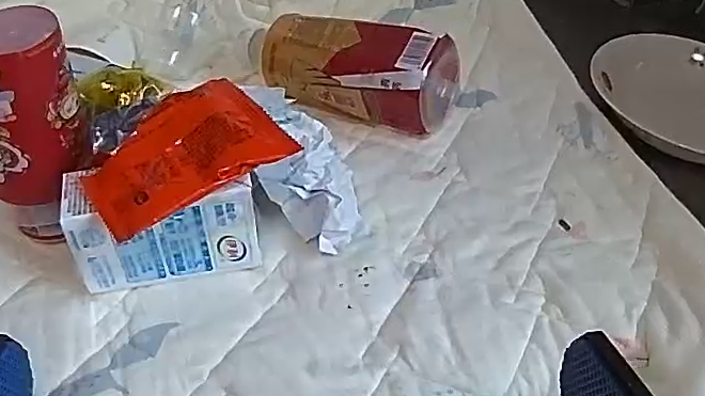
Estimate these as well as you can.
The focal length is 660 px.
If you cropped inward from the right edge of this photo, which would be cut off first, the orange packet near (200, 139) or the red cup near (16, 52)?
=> The orange packet
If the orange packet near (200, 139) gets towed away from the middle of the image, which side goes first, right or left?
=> Left
